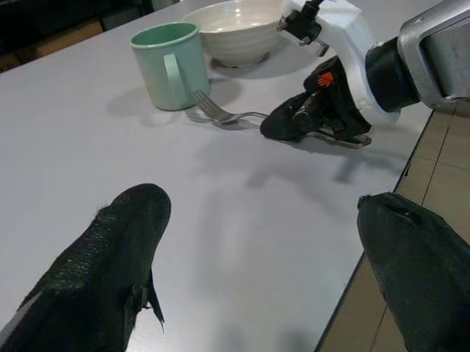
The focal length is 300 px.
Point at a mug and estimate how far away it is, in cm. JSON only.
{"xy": [170, 65], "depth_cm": 31.1}
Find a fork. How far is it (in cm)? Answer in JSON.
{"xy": [220, 116], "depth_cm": 33.6}
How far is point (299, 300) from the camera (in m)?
0.181
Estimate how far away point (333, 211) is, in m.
0.224
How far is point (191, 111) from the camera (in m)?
0.356
